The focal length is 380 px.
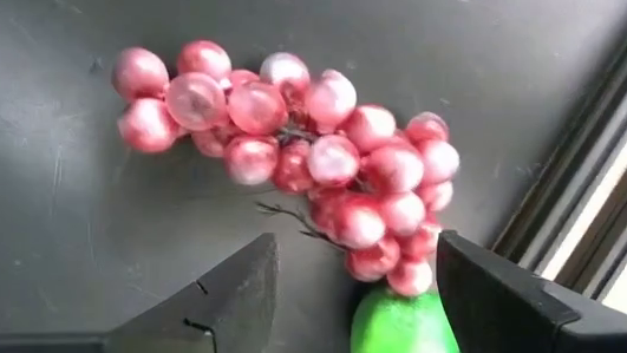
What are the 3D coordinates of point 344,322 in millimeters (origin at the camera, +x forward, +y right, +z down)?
(202, 17, 78)

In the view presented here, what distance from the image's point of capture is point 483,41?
19.6 cm

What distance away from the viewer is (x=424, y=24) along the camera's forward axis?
18.8 cm

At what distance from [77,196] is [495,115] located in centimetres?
20.6

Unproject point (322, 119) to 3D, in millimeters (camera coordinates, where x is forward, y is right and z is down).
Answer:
(144, 4, -21)

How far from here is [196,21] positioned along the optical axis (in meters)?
0.165

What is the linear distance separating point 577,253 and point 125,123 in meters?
0.248

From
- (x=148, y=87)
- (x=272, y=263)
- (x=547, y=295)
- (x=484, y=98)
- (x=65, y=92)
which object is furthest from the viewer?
(x=484, y=98)

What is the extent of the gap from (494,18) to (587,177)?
105 mm

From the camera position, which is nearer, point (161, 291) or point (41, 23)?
point (41, 23)

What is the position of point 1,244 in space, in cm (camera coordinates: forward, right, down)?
(16.0, -12.8, 2.8)

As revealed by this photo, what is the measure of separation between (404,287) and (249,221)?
7.7 cm

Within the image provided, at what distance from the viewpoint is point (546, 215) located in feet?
0.691

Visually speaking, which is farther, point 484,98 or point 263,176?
point 484,98

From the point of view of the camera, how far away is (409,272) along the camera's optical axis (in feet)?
0.535

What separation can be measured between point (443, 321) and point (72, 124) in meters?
0.184

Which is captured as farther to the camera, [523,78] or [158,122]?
[523,78]

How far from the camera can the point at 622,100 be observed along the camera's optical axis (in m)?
0.207

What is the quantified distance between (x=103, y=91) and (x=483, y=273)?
0.515 ft

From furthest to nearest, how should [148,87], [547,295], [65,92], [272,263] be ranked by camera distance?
1. [65,92]
2. [148,87]
3. [272,263]
4. [547,295]

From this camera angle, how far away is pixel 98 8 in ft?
0.510

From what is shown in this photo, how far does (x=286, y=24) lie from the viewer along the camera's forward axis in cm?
17.3

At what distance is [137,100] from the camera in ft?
0.440
